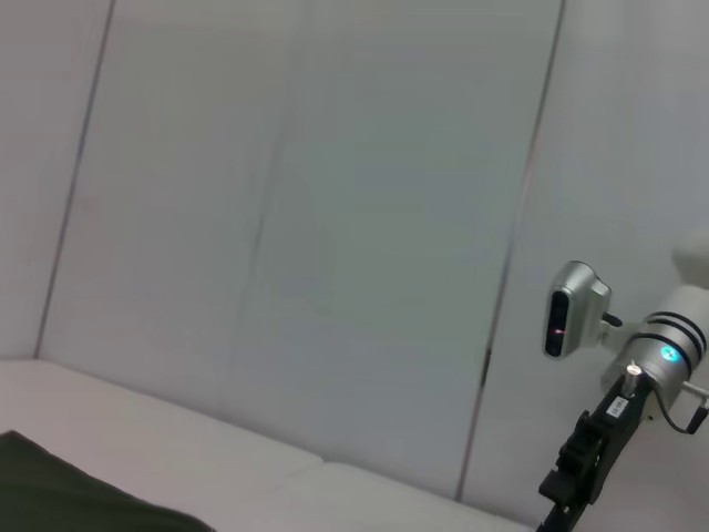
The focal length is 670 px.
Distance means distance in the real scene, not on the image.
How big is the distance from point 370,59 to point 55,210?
1.803ft

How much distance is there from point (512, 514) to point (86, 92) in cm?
87.8

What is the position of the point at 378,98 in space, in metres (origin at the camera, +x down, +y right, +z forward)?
(-0.231, 0.042, 0.911)

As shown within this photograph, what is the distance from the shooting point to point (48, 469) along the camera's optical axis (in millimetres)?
645

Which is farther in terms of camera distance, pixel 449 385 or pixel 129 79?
pixel 129 79

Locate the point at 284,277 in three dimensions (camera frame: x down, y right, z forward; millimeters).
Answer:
(12, -88, 947)

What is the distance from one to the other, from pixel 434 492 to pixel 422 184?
0.389 metres

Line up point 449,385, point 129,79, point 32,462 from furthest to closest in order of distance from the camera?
point 129,79
point 449,385
point 32,462

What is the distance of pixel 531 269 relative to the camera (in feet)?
2.677

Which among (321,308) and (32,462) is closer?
(32,462)

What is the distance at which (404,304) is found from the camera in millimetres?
875

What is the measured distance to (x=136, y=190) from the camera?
1.053 metres

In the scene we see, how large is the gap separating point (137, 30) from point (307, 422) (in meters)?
0.665

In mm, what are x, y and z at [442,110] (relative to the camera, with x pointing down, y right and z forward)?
(-206, 124, 875)

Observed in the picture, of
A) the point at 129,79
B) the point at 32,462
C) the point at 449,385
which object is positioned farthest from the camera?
the point at 129,79

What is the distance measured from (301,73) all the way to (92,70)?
1.191 feet

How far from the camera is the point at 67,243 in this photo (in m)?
1.097

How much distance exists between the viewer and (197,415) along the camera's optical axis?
3.175ft

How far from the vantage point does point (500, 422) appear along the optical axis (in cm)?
81.8

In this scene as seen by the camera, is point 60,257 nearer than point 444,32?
No

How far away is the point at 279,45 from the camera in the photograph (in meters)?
0.976

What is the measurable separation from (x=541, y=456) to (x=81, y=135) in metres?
0.837

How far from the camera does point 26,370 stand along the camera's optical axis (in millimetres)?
1017
